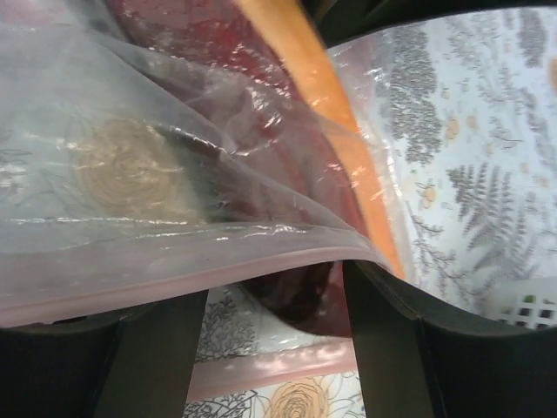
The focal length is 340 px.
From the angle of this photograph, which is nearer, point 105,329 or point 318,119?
point 105,329

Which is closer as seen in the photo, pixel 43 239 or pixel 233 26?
pixel 43 239

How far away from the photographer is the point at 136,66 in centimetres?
14.1

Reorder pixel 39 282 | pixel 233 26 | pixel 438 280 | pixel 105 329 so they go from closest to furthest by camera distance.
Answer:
pixel 105 329 < pixel 39 282 < pixel 233 26 < pixel 438 280

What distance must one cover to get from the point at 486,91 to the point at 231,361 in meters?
0.286

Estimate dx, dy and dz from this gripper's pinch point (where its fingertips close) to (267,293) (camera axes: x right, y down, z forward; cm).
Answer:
(-0.4, 1.9, 1.4)

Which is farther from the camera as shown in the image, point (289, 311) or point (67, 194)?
point (289, 311)

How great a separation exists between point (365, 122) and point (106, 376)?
189 mm

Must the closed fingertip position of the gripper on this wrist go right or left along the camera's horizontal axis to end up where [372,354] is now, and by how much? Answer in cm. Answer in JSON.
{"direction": "right", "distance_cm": 3.0}

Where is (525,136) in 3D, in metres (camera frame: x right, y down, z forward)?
(0.227, -0.071, 0.312)

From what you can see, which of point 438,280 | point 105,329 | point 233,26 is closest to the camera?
point 105,329

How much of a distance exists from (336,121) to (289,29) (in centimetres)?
4.6

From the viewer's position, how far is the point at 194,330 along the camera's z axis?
0.121 m

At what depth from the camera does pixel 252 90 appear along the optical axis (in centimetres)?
15.6

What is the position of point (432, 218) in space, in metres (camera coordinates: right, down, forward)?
(0.107, 0.004, 0.238)

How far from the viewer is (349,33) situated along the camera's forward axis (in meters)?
0.159

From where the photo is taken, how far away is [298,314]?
0.549 feet

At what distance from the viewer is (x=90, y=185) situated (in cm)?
13.2

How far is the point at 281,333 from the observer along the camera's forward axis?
174 millimetres

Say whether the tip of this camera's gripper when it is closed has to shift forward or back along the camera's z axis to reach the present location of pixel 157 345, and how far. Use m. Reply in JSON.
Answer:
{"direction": "back", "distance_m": 0.063}

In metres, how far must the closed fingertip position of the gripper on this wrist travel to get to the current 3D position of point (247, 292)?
0.028

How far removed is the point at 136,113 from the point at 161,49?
3.1cm

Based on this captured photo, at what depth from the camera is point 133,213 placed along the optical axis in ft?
0.457

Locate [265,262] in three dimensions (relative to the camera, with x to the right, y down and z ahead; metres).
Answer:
(-0.005, 0.018, 0.122)

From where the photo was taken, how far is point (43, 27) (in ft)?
0.411

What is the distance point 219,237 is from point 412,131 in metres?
0.159

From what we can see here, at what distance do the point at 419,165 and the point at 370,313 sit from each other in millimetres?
159
